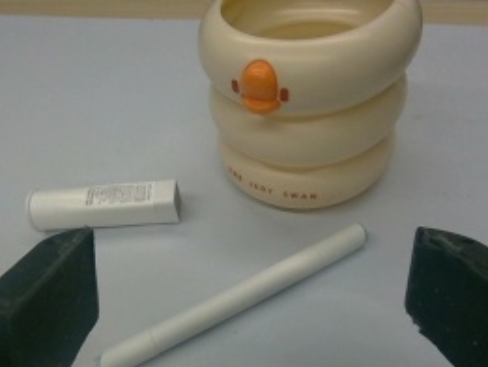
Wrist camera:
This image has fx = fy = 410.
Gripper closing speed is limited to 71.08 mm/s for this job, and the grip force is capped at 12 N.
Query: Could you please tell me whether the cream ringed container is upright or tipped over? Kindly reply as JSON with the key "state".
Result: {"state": "upright"}
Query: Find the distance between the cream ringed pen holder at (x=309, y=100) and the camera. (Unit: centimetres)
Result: approximately 16.9 cm
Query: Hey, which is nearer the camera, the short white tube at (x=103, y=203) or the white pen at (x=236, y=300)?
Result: the white pen
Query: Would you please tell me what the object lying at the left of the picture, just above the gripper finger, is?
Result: It is a short white tube with small printed text on its side.
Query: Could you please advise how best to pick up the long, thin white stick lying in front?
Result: Grip gently across its middle.
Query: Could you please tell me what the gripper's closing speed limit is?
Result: 71.08 mm/s
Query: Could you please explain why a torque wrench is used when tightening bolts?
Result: It lets a person tighten a bolt to a set torque, which helps avoid over- or under-tightening.
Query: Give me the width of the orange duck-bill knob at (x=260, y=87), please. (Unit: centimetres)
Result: approximately 1.7 cm
